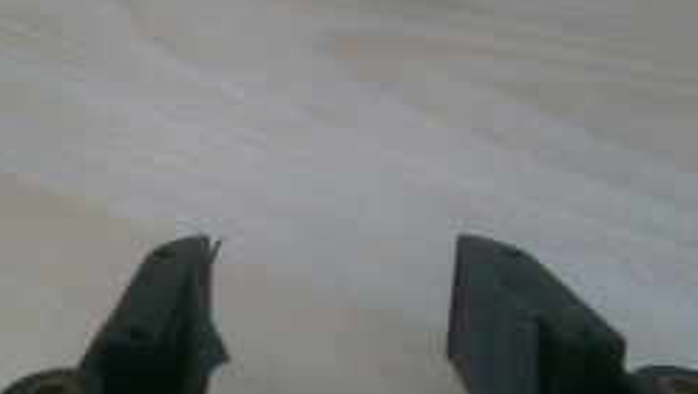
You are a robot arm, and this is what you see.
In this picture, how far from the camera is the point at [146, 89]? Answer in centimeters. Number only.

17.4

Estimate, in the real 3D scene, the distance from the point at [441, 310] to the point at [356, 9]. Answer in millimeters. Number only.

83

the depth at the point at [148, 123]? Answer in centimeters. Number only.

17.2

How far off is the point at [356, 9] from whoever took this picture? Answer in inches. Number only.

6.7

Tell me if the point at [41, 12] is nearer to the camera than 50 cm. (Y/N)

Y

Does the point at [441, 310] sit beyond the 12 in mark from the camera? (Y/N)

N

